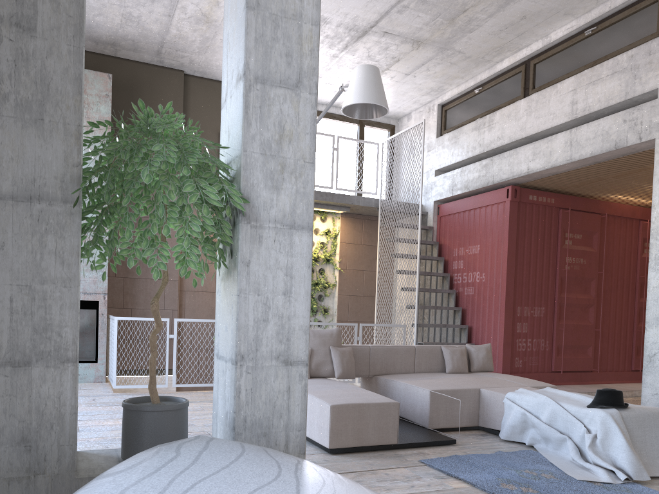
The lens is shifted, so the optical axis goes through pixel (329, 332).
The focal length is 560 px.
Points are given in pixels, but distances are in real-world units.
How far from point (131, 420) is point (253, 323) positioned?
782 mm

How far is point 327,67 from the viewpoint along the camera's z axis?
9130mm

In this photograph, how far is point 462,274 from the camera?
969cm

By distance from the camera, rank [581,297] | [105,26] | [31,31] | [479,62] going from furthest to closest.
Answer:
[581,297]
[479,62]
[105,26]
[31,31]

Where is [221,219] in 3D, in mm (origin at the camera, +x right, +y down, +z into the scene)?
(-541, -568, 2834)

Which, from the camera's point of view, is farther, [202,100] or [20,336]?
[202,100]

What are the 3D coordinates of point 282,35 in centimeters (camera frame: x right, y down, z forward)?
(-24, -153, 292)

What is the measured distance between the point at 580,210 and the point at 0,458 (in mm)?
9131

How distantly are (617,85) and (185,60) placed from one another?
6356mm

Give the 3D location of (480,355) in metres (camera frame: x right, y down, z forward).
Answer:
(1.89, 0.29, 7.05)

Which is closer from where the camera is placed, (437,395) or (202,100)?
(437,395)

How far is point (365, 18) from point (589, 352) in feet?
20.6

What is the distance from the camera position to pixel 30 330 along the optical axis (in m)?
2.51

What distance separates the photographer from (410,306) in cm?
928

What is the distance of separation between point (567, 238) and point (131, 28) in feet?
24.1

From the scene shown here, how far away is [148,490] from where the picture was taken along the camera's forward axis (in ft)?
6.21

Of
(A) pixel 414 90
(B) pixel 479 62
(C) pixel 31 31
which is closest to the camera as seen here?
(C) pixel 31 31

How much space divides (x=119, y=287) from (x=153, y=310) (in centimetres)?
683

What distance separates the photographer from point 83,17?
2540 mm

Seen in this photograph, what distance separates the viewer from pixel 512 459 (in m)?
4.61

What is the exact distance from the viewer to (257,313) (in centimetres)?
294

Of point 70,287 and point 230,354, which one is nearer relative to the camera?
point 70,287

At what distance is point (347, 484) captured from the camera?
86.0 inches
